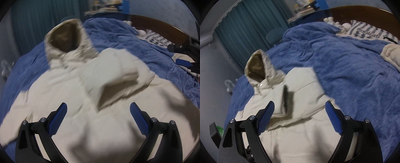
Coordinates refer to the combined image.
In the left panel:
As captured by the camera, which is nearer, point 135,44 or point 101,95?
point 101,95

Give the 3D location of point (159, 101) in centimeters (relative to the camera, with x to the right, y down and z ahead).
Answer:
(17.0, 5.7, 16.7)

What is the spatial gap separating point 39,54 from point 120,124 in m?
0.774

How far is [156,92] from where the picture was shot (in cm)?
19.5

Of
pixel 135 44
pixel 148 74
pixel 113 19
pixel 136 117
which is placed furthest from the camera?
pixel 113 19

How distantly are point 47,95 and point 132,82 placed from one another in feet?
0.980

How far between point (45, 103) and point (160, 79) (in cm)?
42.8

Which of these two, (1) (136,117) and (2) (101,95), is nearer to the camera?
(1) (136,117)

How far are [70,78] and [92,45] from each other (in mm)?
197

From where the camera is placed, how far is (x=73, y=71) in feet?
1.036

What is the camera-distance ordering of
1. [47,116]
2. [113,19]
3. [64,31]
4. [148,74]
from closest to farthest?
[47,116] < [148,74] < [64,31] < [113,19]

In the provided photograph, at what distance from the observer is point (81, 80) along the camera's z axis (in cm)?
27.4

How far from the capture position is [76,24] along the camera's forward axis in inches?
13.26

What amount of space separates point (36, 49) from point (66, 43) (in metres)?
0.483

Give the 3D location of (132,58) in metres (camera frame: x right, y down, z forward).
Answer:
(0.143, -0.098, 0.306)

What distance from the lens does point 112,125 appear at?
0.517 feet

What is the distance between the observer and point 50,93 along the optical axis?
0.795 ft

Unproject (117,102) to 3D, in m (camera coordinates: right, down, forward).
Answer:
(0.049, 0.059, 0.206)

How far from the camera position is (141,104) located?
18.1 cm

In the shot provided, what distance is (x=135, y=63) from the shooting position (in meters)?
0.284

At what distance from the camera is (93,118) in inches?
7.08

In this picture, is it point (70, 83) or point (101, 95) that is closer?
point (101, 95)

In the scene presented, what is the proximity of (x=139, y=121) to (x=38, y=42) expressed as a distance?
245.9 centimetres
